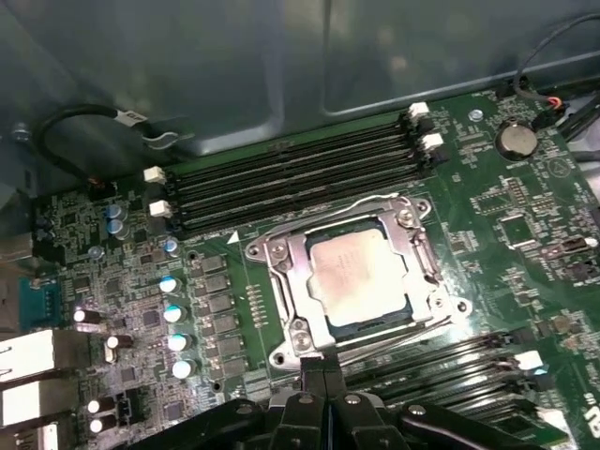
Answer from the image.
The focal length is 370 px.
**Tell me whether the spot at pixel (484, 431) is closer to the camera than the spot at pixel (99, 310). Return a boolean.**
true

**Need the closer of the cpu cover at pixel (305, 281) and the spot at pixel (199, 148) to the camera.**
cpu cover at pixel (305, 281)

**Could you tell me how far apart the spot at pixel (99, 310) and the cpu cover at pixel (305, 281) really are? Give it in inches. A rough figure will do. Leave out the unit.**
4

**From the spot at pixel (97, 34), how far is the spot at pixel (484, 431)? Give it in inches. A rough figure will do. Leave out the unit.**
7

